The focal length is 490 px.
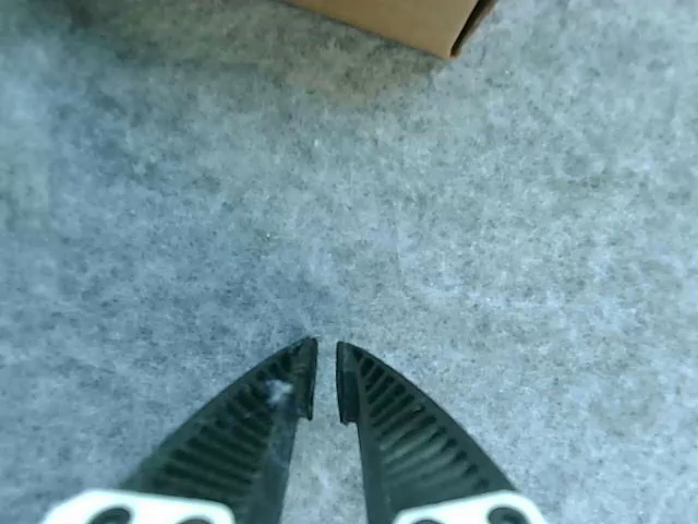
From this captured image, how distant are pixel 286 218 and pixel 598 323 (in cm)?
9.4

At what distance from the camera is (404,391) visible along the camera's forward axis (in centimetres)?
10.4

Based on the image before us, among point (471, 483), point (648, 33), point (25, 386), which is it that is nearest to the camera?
point (471, 483)

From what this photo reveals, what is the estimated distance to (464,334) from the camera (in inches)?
5.42

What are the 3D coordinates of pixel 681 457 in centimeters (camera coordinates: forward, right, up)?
(14.1, 9.2, -5.6)

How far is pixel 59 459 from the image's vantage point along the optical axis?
4.80 inches

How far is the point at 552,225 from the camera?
144 millimetres

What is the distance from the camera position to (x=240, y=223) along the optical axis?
13.3cm

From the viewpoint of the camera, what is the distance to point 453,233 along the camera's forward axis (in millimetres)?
140

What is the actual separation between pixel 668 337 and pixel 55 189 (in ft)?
0.576

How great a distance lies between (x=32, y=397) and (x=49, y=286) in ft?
0.092

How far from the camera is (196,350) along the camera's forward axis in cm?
12.9

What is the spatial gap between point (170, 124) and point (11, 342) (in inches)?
2.71

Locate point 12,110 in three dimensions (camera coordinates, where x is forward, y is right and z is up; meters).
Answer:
(0.131, -0.093, 0.040)

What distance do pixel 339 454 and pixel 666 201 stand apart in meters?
0.121

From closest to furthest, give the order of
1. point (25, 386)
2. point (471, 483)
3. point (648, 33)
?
1. point (471, 483)
2. point (25, 386)
3. point (648, 33)

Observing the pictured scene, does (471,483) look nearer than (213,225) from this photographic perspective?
Yes

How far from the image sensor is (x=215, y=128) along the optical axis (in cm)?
13.5

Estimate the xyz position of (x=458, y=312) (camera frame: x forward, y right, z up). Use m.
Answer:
(0.138, 0.027, -0.014)

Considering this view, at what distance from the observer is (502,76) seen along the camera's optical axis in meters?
0.146

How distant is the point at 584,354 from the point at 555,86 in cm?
7.9

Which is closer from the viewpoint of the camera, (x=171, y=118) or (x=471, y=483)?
(x=471, y=483)
